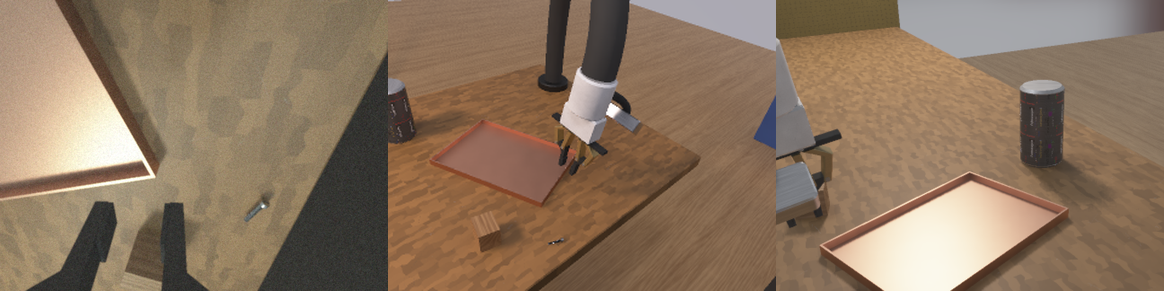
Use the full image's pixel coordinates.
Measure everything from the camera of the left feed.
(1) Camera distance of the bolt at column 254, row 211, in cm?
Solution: 20.9 centimeters
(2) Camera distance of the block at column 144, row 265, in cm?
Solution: 23.4 centimeters
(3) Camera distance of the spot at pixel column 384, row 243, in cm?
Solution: 49.5 centimeters
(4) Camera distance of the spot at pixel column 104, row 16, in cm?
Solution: 13.9 centimeters
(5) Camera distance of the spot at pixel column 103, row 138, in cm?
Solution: 18.7 centimeters
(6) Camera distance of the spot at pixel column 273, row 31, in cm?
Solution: 13.3 centimeters
